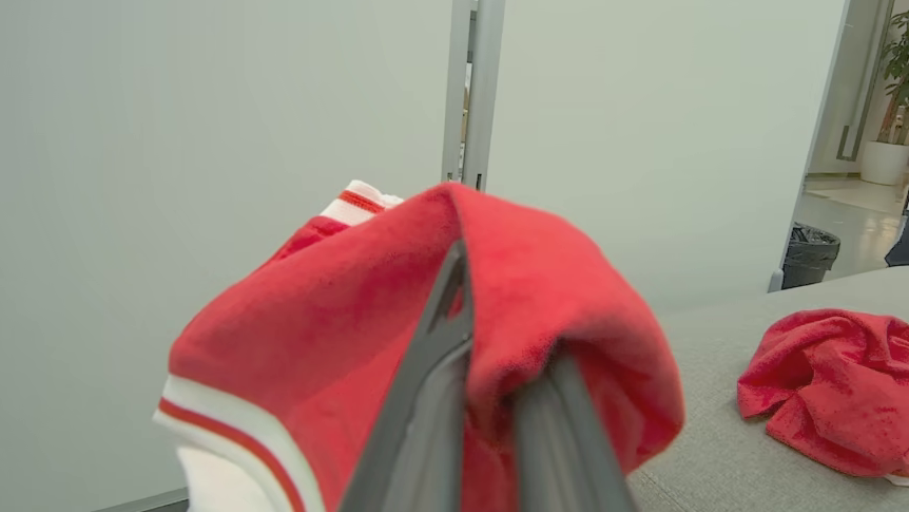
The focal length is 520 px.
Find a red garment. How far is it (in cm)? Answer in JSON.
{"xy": [862, 393], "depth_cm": 39.4}
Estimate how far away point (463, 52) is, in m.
0.732
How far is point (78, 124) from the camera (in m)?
0.524
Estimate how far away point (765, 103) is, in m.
1.115
